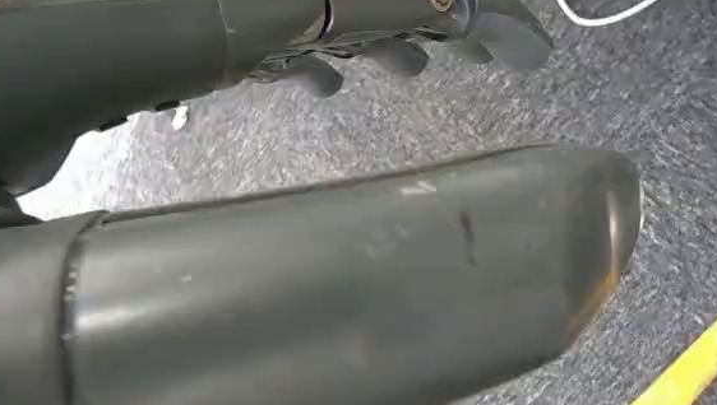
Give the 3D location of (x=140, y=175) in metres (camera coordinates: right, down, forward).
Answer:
(-0.504, -0.064, 1.304)

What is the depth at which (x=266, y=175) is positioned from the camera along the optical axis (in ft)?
3.314

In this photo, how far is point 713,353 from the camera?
504 mm

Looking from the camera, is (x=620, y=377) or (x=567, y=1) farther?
(x=567, y=1)

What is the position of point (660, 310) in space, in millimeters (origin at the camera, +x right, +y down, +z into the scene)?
(312, 112, 544)

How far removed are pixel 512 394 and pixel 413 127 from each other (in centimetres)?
40.3

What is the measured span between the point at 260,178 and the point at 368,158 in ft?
0.814

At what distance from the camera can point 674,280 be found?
54.3cm

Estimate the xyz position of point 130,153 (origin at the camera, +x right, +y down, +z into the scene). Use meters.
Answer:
(-0.554, -0.120, 1.369)

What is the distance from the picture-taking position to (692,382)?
1.669ft

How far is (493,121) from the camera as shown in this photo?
0.739m

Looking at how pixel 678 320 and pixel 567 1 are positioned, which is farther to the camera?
pixel 567 1

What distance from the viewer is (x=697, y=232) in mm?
541

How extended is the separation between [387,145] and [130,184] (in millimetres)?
751

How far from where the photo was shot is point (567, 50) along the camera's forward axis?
2.292 ft

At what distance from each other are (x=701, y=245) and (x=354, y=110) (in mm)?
561

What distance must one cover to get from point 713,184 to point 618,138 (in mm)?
117

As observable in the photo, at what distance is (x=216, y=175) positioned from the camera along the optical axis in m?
1.109

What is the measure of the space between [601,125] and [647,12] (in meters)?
0.155

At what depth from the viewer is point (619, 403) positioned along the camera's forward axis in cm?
54.5
